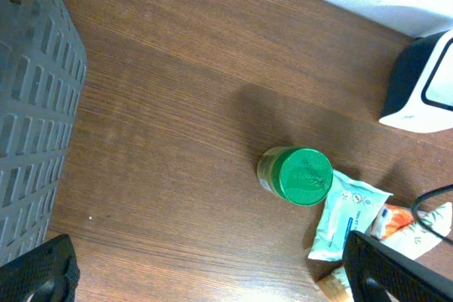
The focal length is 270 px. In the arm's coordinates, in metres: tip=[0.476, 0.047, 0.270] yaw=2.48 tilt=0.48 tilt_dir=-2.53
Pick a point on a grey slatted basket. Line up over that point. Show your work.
Grey slatted basket: pixel (15, 62)
Spot straight below the gripper: (179, 176)
Error right in the image ~ -0.105 m
Error up in the image ~ 0.087 m
Image right, in the arm's axes = (cos(yaw), sin(yaw)) = (cos(2.48), sin(2.48)) = (-0.789, 0.614)
Image up, in the arm's axes = (-sin(yaw), cos(yaw)) = (-0.614, -0.789)
Move = error right * image right + error up * image up = -0.105 * (-0.789, 0.614) + 0.087 * (-0.614, -0.789) = (0.029, -0.133) m
Target = tip + move = (0.476, 0.047) + (0.029, -0.133) = (0.505, -0.086) m
Length of the move = sqrt(0.029**2 + (-0.133)**2) = 0.136 m
Lined up already (within 0.02 m)? 0.136 >= 0.02, so no
